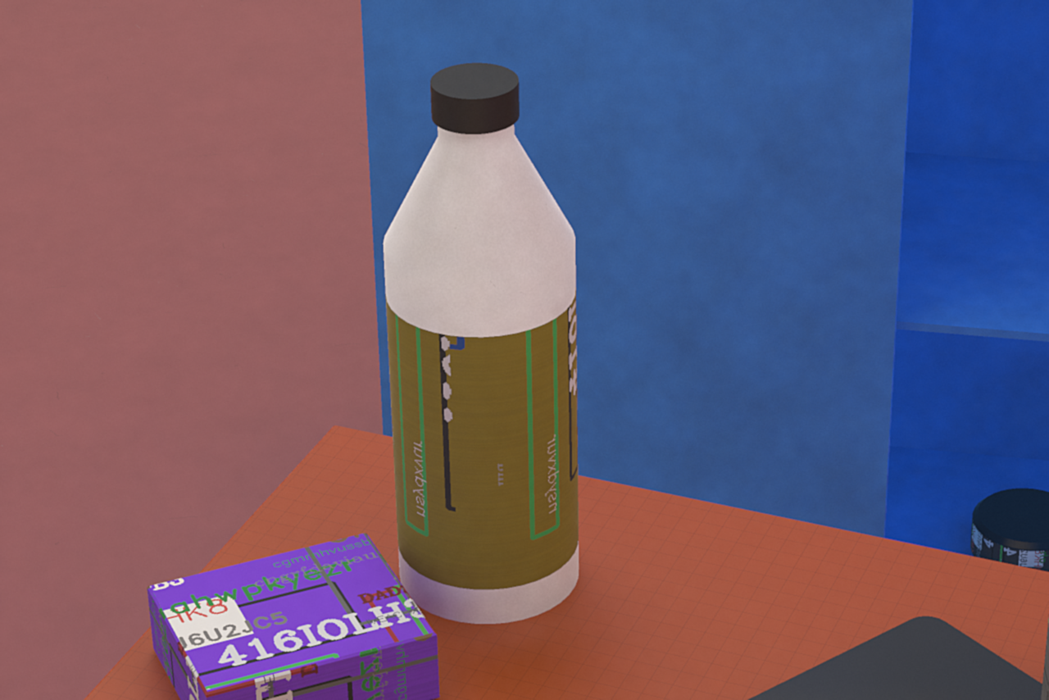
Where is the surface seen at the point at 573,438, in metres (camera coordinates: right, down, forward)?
(0.017, 0.032, 0.992)

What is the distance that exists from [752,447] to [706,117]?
0.258m

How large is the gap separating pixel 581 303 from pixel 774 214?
15.6 cm

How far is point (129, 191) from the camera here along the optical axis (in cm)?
273.6

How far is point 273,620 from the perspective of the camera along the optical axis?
96.0 cm

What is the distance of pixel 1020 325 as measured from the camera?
1906mm

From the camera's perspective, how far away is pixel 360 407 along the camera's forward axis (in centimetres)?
236.3

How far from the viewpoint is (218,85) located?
9.692ft

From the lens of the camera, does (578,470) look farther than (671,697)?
Yes

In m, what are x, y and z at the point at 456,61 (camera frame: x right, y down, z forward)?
(-0.046, -0.195, 1.870)

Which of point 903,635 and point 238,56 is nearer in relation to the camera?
point 903,635

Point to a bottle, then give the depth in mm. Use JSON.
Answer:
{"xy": [483, 365], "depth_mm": 951}

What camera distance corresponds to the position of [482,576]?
994mm

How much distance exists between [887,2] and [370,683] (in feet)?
3.105

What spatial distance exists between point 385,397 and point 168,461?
34.4cm

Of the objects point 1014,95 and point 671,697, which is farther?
point 1014,95

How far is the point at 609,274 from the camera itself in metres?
1.926

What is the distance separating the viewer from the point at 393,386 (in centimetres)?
98.1
